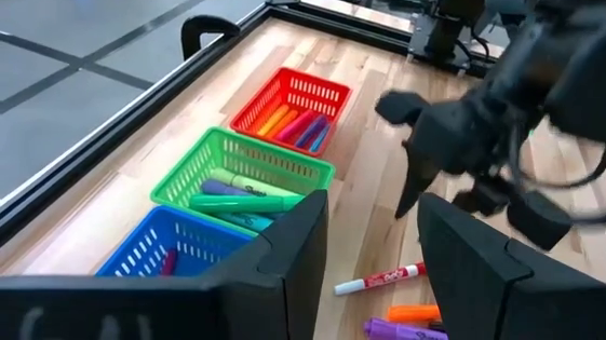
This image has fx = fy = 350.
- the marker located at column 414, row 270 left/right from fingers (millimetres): right: 59
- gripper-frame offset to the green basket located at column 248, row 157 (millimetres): left: 126 / down: 92 / forward: 281
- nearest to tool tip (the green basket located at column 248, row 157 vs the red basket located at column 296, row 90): green basket
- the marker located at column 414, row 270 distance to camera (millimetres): 368
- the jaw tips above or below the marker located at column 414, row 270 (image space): above
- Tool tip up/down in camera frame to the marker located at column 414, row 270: down
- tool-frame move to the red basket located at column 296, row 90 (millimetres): left: 88 / down: 40 / forward: 421
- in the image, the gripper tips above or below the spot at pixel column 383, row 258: above
